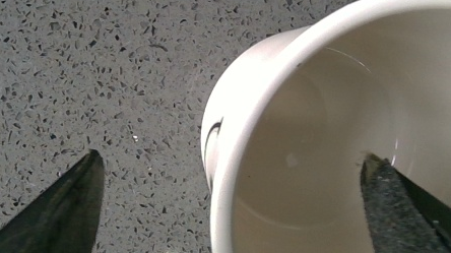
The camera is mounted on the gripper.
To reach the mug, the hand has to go right.
